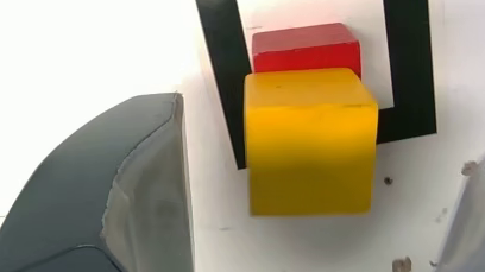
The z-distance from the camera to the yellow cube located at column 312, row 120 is 14.5 cm.
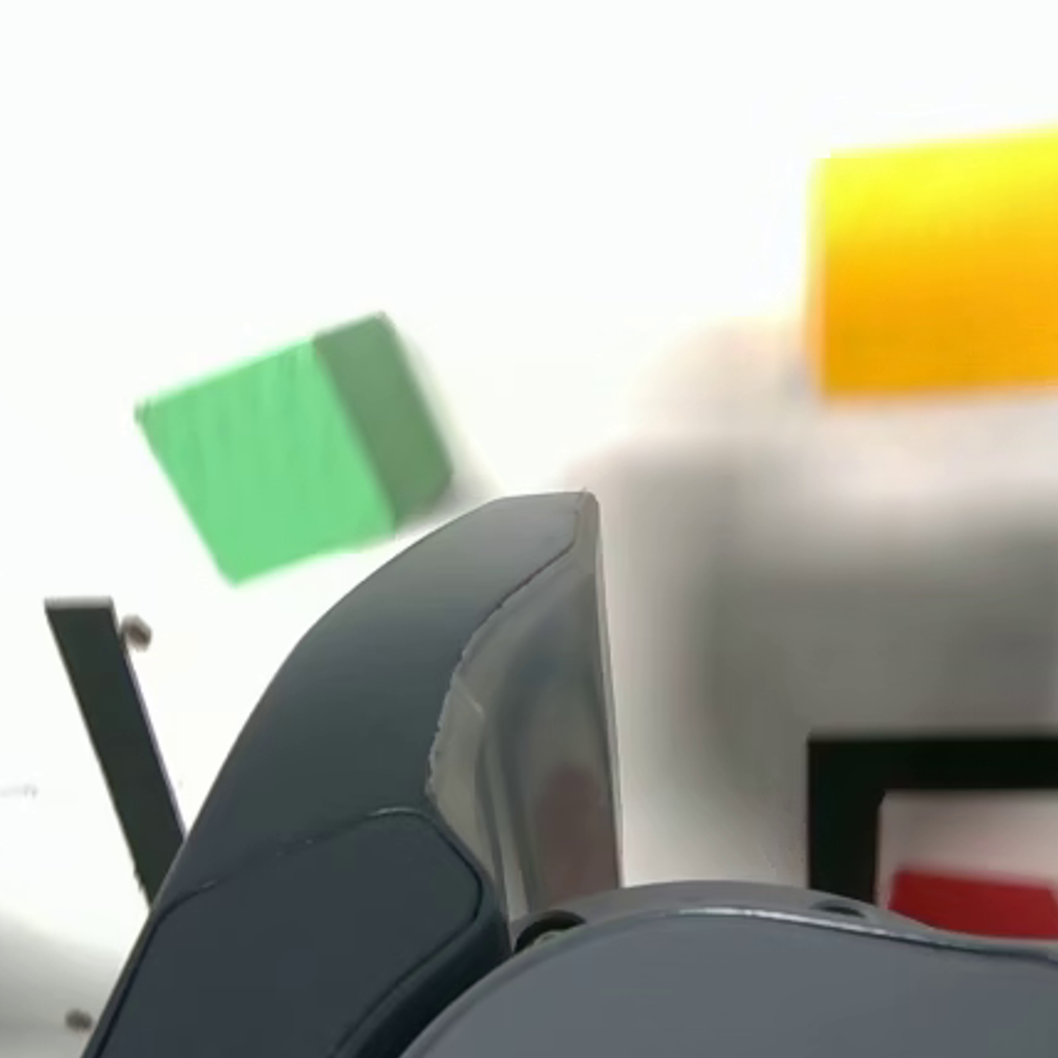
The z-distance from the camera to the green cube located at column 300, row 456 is 17.8 cm.
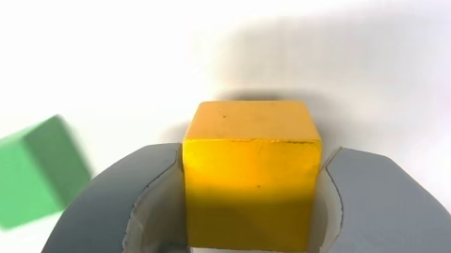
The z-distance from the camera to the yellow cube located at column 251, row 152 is 10.1 cm.
